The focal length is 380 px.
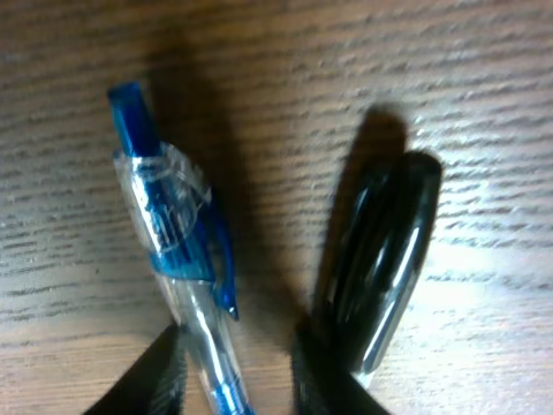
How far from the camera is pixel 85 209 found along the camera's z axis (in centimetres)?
7.3

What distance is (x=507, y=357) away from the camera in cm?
10.6

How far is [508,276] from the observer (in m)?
0.089

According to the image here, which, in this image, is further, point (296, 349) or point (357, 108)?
point (296, 349)

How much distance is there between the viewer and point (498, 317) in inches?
3.81

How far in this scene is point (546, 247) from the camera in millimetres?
84

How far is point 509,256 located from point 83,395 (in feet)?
0.402

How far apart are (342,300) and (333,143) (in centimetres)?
3.2

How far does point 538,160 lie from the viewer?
2.84 inches

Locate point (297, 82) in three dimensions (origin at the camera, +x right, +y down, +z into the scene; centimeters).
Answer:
(0.3, -2.0, 6.2)

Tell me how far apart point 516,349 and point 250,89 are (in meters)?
0.098

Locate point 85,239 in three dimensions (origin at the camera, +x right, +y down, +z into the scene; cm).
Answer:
(-4.1, 0.7, 7.7)

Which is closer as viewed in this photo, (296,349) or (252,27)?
(252,27)

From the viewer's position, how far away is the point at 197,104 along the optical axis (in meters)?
0.062

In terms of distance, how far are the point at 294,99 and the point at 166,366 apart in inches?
2.19

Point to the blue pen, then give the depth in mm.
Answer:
(176, 231), 67 mm

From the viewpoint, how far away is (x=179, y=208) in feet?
0.216
